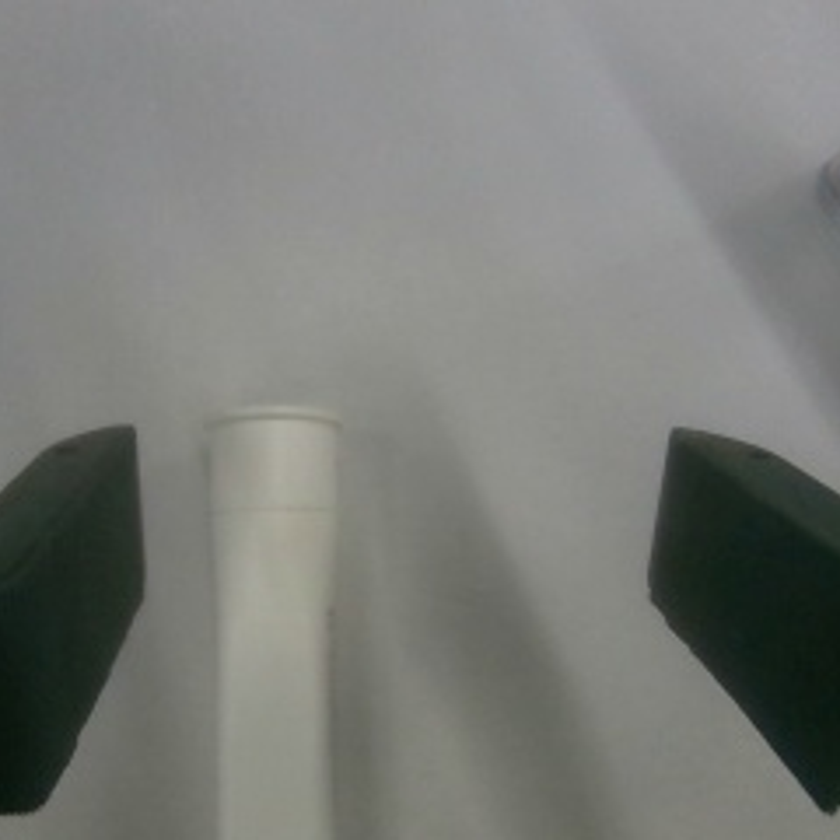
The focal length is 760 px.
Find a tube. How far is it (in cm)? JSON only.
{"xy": [274, 593], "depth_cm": 13.2}
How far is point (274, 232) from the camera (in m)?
0.173
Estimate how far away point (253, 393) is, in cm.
16.4
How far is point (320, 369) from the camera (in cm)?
16.5
